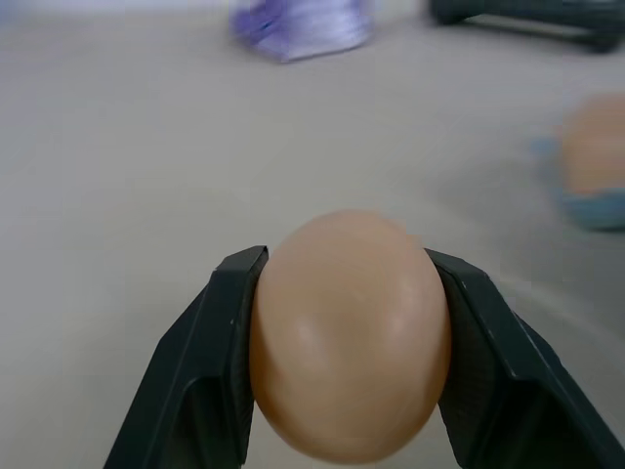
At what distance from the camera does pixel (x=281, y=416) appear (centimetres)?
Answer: roughly 6.8 cm
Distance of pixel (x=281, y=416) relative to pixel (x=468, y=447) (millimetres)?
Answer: roughly 33 mm
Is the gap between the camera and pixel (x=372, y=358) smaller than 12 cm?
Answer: yep
